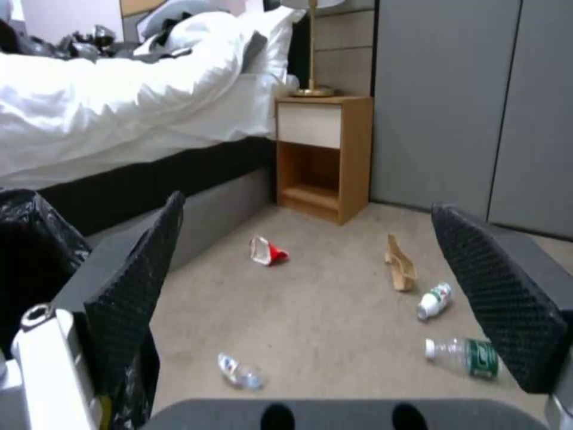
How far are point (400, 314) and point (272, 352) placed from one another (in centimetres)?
36.5

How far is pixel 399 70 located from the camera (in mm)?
1296

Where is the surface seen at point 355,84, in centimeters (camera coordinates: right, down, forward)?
(32.9, -47.3, 139.5)

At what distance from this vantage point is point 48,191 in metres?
0.69

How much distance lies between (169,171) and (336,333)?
25.49 inches

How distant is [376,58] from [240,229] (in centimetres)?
85.6

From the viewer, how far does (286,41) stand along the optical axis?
1.39 metres

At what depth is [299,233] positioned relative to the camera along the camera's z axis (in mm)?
1220

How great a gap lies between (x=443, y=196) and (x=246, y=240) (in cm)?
90.9

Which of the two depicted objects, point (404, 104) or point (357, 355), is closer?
point (357, 355)

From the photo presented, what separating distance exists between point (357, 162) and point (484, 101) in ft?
1.73

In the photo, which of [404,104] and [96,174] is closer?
[96,174]

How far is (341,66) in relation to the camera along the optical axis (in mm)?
1406

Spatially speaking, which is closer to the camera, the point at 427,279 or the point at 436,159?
the point at 427,279

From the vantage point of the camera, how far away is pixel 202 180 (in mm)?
1075

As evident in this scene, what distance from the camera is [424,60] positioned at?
1234 millimetres

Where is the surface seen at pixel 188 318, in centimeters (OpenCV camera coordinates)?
(-27.2, 21.3, 80.1)

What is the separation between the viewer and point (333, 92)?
1.35 meters

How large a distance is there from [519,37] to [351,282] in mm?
929

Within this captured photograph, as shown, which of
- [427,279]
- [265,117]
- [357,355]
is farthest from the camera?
[265,117]

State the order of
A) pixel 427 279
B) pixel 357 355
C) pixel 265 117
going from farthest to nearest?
pixel 265 117 → pixel 427 279 → pixel 357 355

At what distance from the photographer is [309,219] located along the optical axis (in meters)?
1.35

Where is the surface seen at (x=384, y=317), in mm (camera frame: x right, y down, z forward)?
(264, 208, 788)
